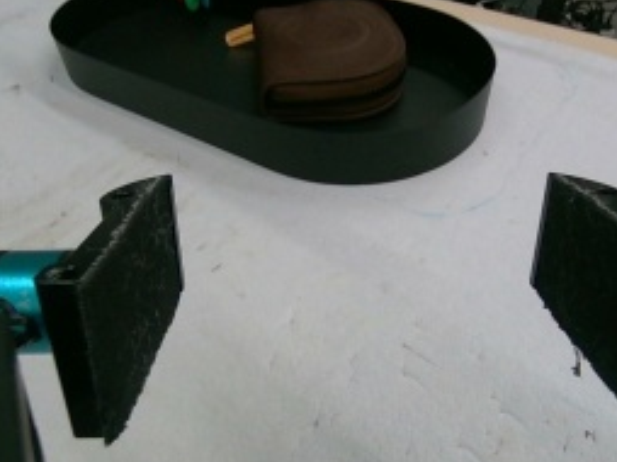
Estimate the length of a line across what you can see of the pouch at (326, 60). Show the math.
True size: about 8.1 cm
Endpoints: (259, 67), (407, 52)
Size in pixels = sqrt((407 - 259)^2 + (67 - 52)^2) = 149 px
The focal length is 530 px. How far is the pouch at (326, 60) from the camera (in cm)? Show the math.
Distance = focal length * true size / size in pixels = 530 * 8.1 / 149 = 28.8 cm
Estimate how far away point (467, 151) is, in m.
0.272
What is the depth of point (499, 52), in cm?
34.9
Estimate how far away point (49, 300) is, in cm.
7.1
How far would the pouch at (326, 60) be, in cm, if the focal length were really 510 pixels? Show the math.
Distance = focal length * true size / size in pixels = 510 * 8.1 / 149 = 27.7 cm
